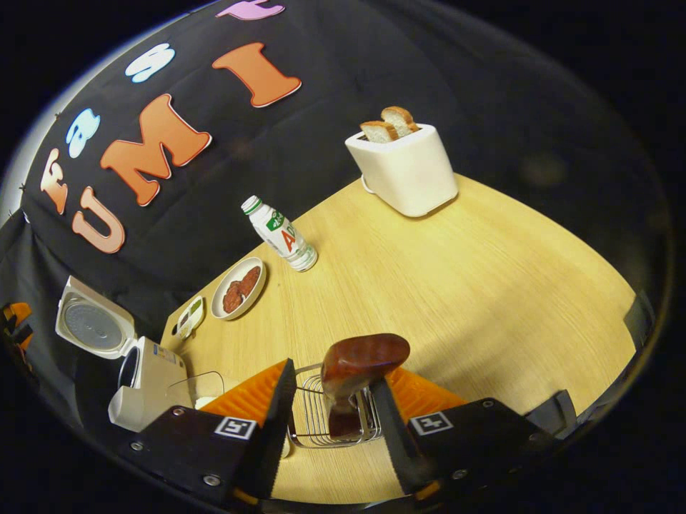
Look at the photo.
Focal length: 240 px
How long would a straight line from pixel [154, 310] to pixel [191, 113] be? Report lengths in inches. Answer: 42.7 inches
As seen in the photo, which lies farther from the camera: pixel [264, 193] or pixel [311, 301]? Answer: Pixel [264, 193]
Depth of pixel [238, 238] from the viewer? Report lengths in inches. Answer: 29.2 inches
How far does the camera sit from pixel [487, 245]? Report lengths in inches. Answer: 10.8 inches
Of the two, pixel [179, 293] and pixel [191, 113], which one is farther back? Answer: Pixel [179, 293]
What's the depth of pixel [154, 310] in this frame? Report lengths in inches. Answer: 34.5 inches
